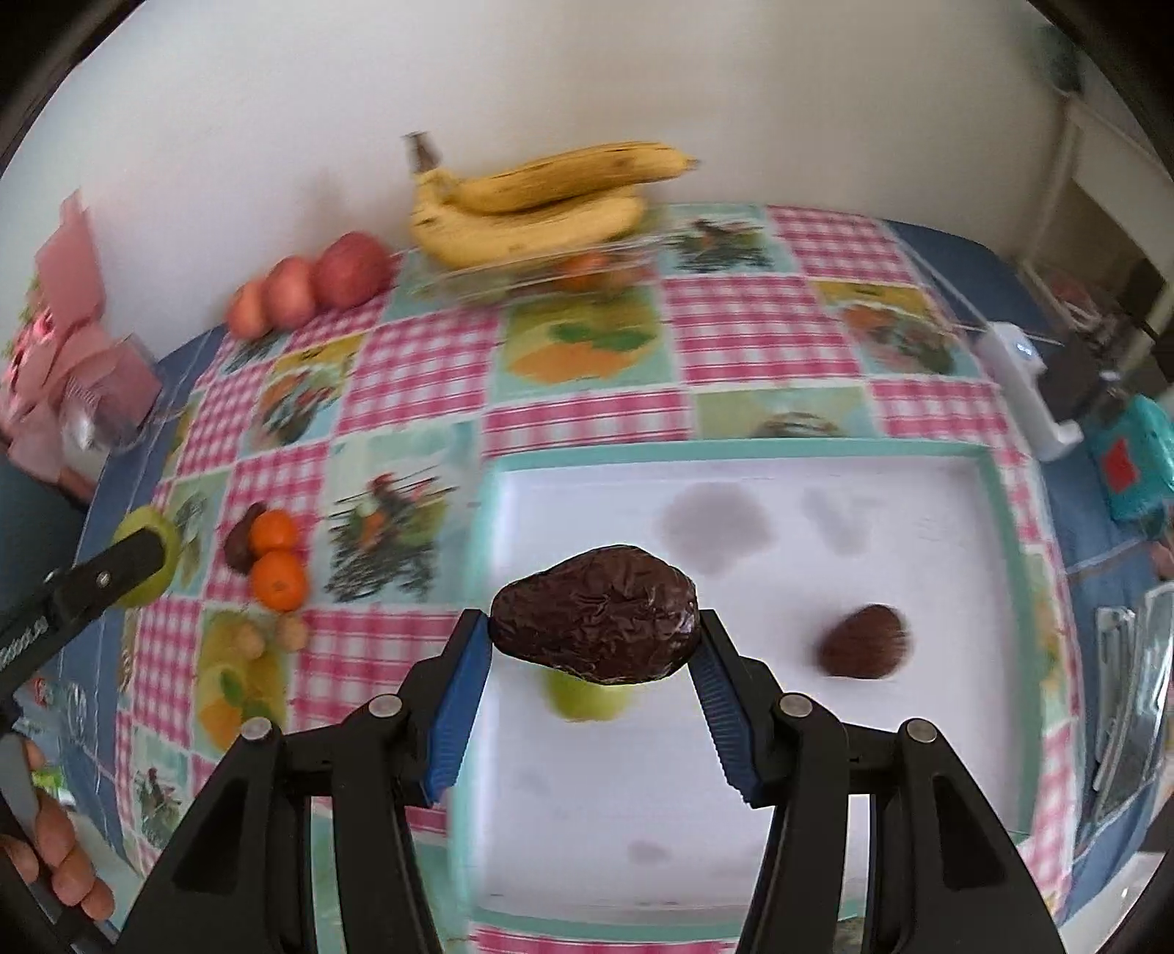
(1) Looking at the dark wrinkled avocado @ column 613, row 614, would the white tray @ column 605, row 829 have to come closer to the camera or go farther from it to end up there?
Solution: closer
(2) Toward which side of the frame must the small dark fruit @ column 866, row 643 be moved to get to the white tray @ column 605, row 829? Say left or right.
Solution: left
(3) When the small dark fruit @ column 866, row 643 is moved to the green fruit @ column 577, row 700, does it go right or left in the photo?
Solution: left
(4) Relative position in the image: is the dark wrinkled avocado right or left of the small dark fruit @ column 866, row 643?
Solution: left
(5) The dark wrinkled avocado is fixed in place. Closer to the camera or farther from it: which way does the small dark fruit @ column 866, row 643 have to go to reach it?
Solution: closer
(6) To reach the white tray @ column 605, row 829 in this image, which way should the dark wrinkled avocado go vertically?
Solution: down
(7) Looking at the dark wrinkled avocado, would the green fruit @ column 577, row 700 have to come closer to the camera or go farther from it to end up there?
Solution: closer
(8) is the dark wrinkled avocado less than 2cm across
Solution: nope
